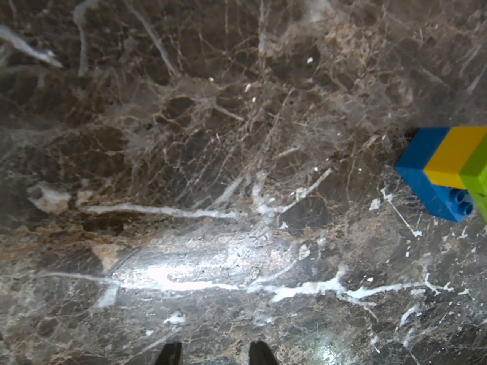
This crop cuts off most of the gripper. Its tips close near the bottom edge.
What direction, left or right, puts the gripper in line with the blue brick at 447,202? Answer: right
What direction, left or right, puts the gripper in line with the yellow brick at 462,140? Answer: right
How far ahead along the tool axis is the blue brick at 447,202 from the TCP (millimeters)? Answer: Close to 95mm.
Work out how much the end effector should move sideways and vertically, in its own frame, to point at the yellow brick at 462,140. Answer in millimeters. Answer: You'd move 149mm right and 54mm up.
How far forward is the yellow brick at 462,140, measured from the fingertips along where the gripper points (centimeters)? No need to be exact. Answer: Roughly 9cm.
